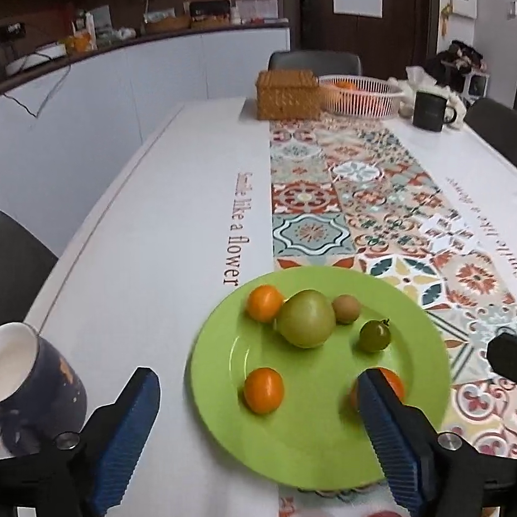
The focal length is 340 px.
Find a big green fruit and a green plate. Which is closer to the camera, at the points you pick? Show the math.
Big green fruit: at (306, 320), depth ≈ 27.4 cm
Green plate: at (312, 443), depth ≈ 23.2 cm
Compare the depths: 23.2 < 27.4
Answer: green plate
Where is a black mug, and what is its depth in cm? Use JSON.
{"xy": [430, 106], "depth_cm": 70.4}
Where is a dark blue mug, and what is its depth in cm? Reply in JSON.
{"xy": [22, 383], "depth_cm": 18.7}
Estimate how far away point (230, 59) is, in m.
1.53
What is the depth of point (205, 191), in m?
0.53
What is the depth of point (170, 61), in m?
1.52
